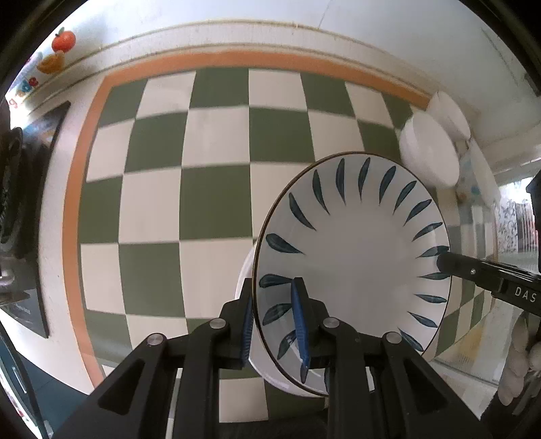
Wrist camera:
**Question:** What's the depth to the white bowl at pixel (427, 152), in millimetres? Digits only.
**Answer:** 202

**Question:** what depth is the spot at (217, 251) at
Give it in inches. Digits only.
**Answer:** 7.9

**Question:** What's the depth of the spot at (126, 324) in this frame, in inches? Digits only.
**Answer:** 6.9

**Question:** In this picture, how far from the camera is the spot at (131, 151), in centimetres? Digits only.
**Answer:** 19.6

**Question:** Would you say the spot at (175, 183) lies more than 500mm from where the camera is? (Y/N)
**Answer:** N.

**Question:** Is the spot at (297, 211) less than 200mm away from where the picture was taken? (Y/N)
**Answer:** Y.

